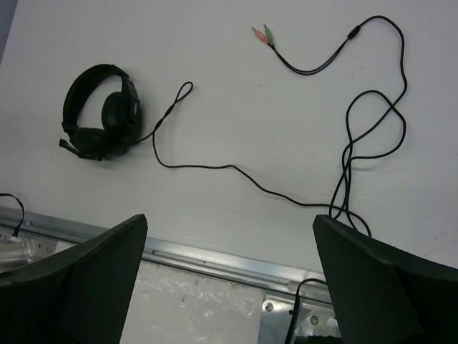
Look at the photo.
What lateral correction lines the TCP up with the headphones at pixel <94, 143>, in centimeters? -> Approximately 23.0 cm left.
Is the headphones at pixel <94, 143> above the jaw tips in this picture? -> Yes.
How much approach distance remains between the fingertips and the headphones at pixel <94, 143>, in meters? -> Estimated 0.276 m.
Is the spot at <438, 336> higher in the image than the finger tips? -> No.
